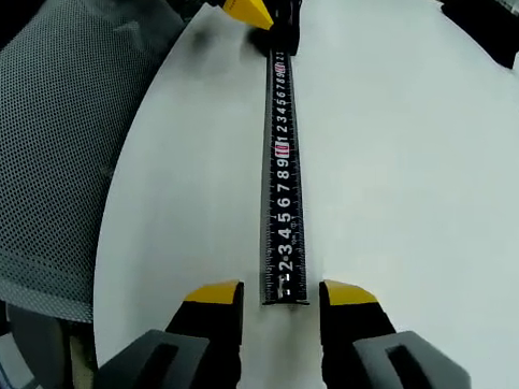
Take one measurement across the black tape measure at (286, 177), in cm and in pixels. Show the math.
Real size ≈ 2.5 cm
Edges: (263, 177), (300, 177)
Size in pixels = 300 − 263 = 37 px
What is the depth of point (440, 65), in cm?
22.6
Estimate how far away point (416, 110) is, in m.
0.188
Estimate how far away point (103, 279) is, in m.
0.132
